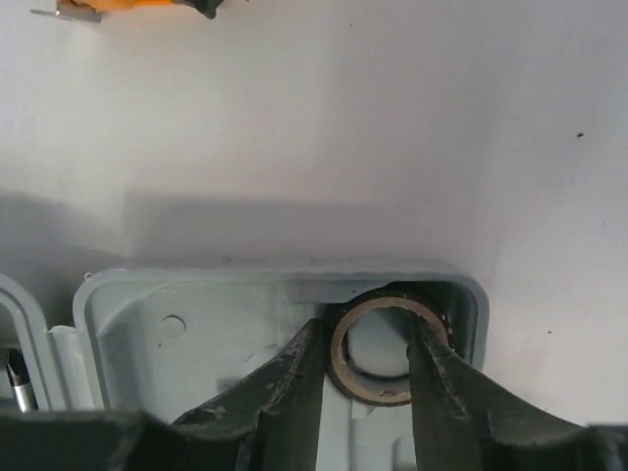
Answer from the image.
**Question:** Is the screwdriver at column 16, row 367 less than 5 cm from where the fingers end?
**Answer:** No

